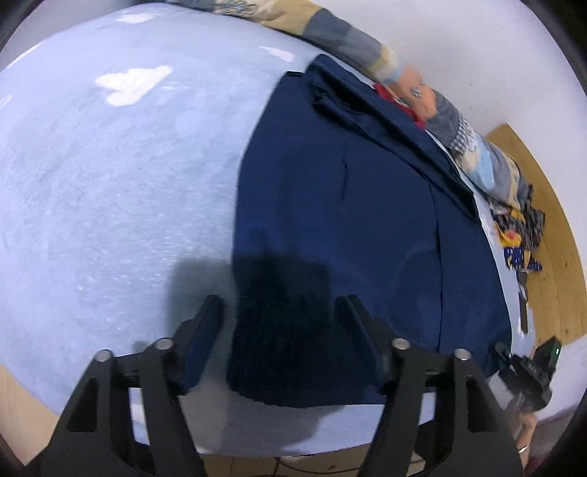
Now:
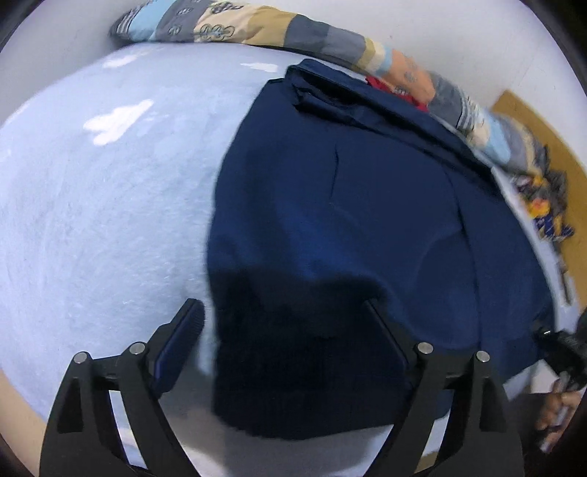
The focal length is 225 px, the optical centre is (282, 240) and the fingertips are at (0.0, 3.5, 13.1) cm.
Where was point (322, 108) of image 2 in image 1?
[335, 113]
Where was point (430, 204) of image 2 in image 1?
[416, 221]
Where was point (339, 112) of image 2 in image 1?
[349, 119]
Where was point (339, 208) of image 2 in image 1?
[343, 211]
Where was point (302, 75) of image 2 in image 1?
[321, 74]
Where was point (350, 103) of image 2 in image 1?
[359, 110]
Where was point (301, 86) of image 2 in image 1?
[318, 85]
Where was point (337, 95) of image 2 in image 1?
[349, 100]
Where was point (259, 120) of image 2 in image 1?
[279, 112]
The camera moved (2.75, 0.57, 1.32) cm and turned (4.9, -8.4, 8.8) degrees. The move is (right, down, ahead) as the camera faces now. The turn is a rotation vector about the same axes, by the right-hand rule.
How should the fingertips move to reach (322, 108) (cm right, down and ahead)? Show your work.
In image 1: (335, 113)
Lens distortion: large, but it has little effect on this depth
Without the rotation = (335, 113) rotated by (-4.9, 8.4, -8.8) degrees = (349, 124)
Disparity in x = 349 - 322 = 27 px
Pixels from centre = 349 - 282 = 67 px
Depth = (focal length × move right - pixels from centre × move ahead) / disparity = (225 × 2.75 - 67 × 1.32) / 27 = (618.75 - 88.44) / 27 = 530.31 / 27 = 19.6 cm
Right of the camera ≈ 4.0 cm
Down from the camera ≈ -13.2 cm
Offset = (right, down, depth) - fingertips = (4.0, -13.2, 19.6) - (0.0, 3.5, 13.1) = (4.0, -16.7, 6.5) cm
Would closing now pinch that exact spot? no
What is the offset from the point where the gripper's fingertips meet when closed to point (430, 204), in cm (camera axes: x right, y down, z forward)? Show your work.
In image 1: (416, 221)
Lens distortion: too large to triangulate
Depth by eye ≈ 17.1 cm
Right of the camera ≈ 13.4 cm
Down from the camera ≈ -3.3 cm
Offset = (right, down, depth) - fingertips = (13.4, -3.3, 17.1) - (0.0, 3.5, 13.1) = (13.4, -6.8, 4.0) cm
Would closing now pinch that exact spot? no
